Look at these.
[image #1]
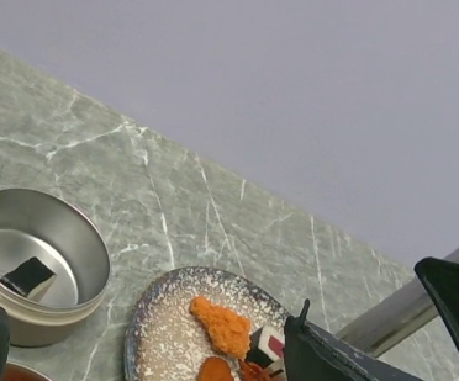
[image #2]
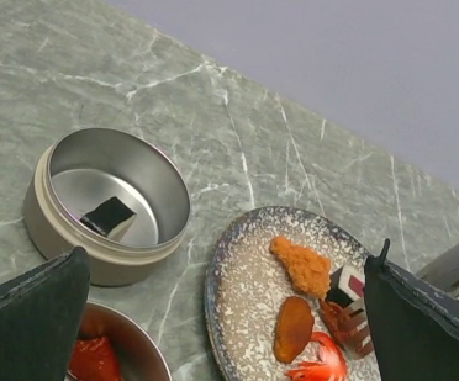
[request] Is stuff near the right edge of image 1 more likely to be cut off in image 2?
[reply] Yes.
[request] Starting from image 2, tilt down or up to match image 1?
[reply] Up.
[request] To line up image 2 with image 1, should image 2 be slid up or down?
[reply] Down.
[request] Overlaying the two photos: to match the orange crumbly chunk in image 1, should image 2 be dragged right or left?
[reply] Left.
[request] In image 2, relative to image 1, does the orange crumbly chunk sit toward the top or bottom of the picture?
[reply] Top.
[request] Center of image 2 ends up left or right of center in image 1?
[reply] Left.
